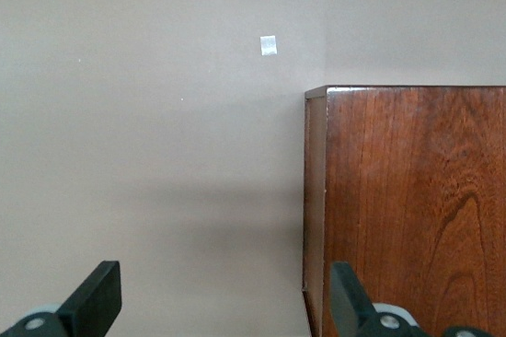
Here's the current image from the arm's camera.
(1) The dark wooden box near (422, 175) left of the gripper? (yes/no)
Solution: No
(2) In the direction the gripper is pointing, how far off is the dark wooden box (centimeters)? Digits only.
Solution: 20.8
